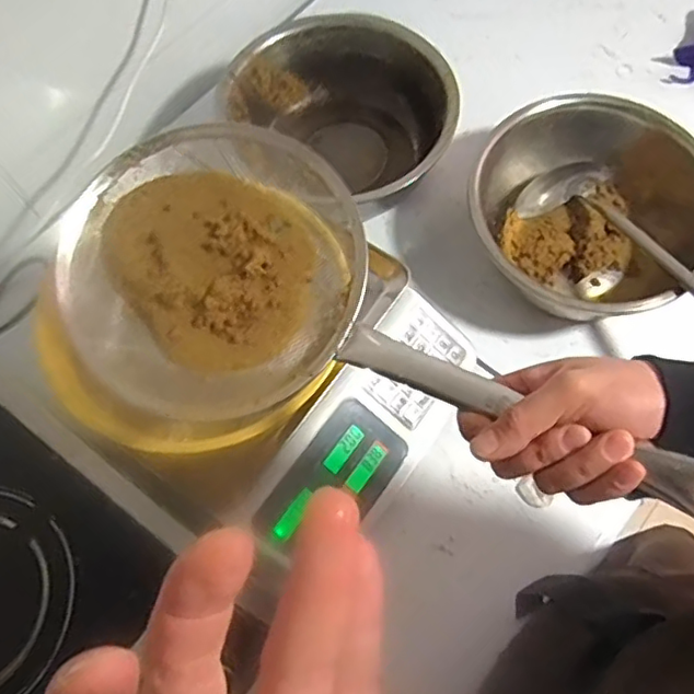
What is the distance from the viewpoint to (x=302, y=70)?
949mm

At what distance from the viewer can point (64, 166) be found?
97.8cm

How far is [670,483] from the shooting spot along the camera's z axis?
0.34 metres

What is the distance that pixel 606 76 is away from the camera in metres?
0.99

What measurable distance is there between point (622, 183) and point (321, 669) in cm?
87.5

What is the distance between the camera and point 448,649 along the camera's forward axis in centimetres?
71.2

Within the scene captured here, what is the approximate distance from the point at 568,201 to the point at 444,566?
1.518 ft

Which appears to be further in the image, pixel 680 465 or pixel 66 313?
pixel 66 313

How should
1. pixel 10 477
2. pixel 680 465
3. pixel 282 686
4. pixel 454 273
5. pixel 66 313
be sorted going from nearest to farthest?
pixel 282 686
pixel 680 465
pixel 66 313
pixel 10 477
pixel 454 273

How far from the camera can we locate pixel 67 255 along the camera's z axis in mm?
481

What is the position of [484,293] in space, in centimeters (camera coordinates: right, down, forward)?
(18.1, -6.9, 85.9)

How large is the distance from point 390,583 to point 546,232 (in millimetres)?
462

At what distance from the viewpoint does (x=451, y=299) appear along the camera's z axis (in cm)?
88.1

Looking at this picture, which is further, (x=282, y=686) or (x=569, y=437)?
(x=569, y=437)

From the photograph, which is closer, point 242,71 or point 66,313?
point 66,313

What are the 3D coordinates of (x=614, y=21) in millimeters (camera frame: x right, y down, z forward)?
(415, -504, 1006)

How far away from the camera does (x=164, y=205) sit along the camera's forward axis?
0.53 meters

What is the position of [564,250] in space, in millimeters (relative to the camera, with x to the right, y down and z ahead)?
(274, -122, 818)

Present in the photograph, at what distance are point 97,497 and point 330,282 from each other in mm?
319

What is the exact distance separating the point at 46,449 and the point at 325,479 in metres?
0.27

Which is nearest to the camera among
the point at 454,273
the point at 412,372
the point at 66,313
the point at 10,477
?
the point at 412,372

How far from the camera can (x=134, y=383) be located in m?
0.48

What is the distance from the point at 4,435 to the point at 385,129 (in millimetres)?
625
